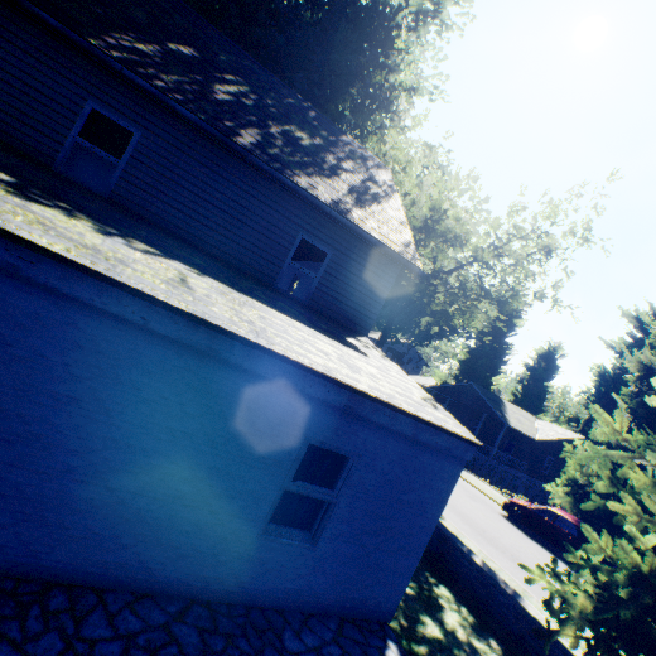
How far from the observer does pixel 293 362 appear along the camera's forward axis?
5.29 m

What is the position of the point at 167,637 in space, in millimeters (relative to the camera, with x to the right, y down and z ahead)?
(-1842, 3556, 4649)

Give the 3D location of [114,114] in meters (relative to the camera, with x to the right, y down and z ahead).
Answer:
(-4.34, -4.34, 8.41)

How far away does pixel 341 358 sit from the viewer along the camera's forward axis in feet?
22.6

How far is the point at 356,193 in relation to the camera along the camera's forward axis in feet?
39.8

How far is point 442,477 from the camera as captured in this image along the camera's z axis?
22.4ft

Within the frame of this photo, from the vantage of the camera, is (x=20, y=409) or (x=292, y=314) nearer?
(x=20, y=409)

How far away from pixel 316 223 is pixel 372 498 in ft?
22.5

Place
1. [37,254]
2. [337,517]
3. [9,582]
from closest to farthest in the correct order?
[37,254] < [9,582] < [337,517]

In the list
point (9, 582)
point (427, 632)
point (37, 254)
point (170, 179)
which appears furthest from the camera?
point (170, 179)

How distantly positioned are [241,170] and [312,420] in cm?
654

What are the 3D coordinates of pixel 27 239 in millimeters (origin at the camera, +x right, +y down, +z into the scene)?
(-2878, -850, 3973)

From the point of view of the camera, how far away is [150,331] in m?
4.66

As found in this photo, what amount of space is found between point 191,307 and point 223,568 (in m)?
3.58

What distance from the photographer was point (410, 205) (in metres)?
20.4

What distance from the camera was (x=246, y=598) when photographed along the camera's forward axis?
571 centimetres

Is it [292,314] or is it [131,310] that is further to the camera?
[292,314]

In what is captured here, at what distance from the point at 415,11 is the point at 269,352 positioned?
26.1 meters

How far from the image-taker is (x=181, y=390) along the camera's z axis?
490 centimetres

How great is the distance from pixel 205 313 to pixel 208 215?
5243 mm

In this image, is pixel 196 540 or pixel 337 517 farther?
pixel 337 517

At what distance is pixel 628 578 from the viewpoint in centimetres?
403

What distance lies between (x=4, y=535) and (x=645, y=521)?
25.9 ft
